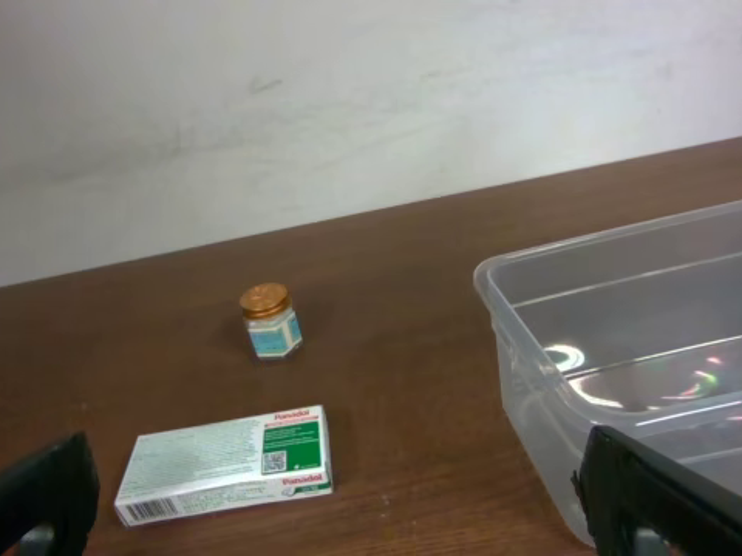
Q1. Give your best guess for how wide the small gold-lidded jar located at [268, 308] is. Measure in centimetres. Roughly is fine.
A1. 4 cm.

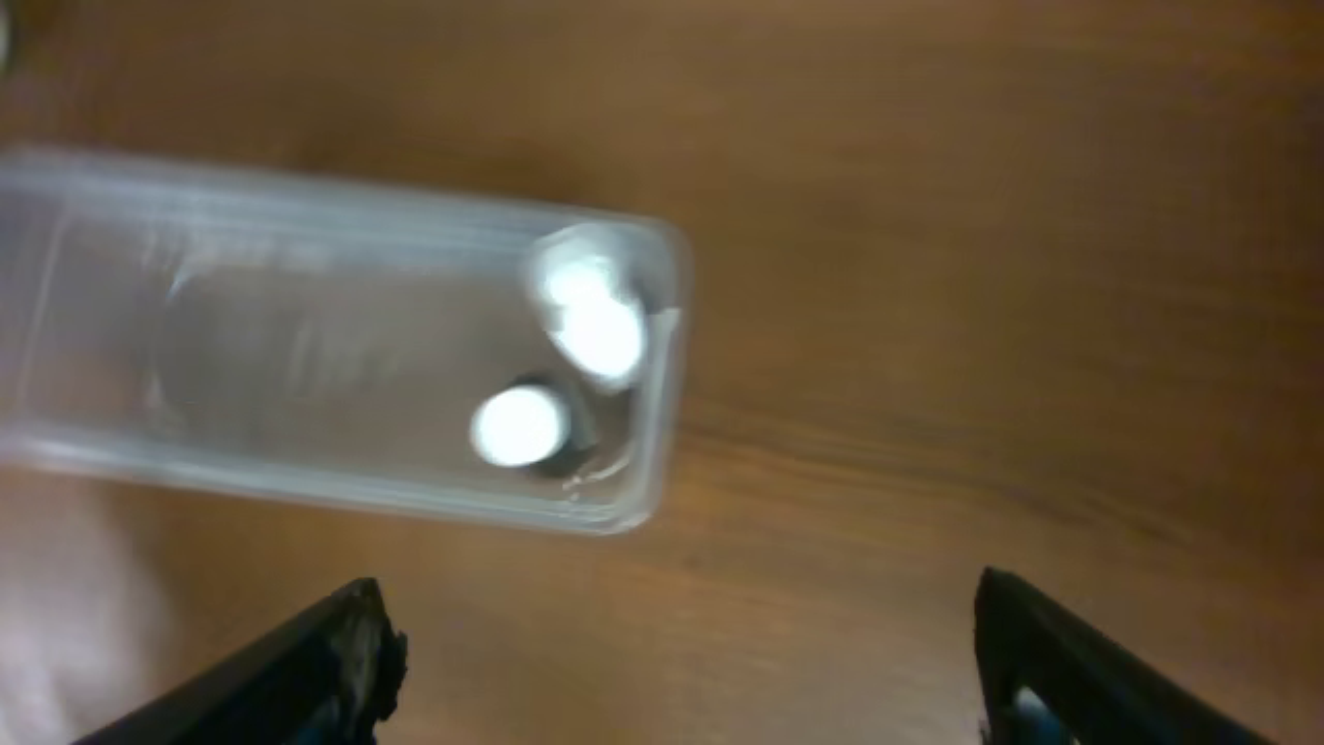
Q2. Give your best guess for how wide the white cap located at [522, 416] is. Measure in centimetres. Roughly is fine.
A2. 4 cm.

